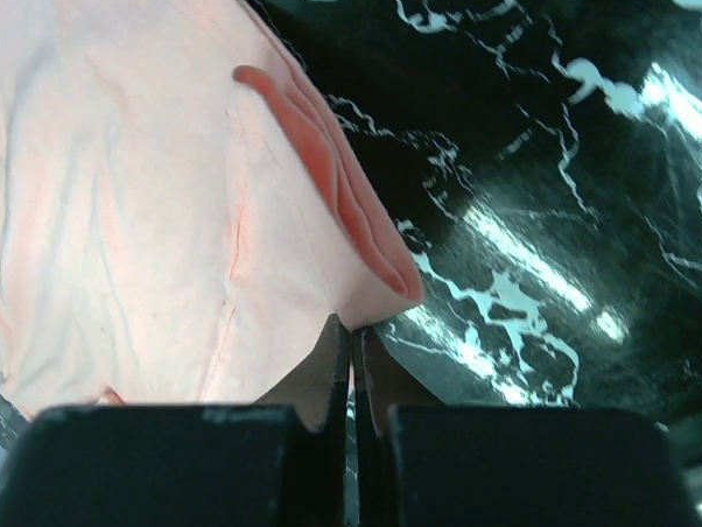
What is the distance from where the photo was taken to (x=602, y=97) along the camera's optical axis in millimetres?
155

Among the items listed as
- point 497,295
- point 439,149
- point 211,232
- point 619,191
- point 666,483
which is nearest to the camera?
point 666,483

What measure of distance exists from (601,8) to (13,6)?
305 millimetres

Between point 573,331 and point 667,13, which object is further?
point 573,331

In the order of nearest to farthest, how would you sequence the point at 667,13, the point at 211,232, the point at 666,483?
the point at 666,483 → the point at 667,13 → the point at 211,232

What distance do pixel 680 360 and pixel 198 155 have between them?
0.802ft

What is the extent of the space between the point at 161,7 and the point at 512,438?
245 millimetres

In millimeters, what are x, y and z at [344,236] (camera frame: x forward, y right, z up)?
(151, -2, 9)

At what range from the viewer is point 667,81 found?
0.14 m

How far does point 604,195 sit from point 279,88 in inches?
5.16

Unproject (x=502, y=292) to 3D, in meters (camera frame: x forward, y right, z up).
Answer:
(0.208, 0.069, -0.013)

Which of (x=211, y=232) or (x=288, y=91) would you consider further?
(x=211, y=232)

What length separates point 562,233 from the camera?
183mm

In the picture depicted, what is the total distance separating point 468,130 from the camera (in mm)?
181

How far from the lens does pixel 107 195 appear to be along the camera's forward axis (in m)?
0.30

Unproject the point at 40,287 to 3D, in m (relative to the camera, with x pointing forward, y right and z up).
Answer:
(0.397, -0.271, -0.021)

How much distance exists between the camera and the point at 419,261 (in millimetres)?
220

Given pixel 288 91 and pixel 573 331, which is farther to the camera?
pixel 573 331

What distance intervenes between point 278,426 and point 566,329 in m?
0.20

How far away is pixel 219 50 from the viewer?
205 mm

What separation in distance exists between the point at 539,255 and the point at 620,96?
6.8 cm

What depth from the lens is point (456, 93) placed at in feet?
0.58

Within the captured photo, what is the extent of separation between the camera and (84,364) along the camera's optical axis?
413 mm
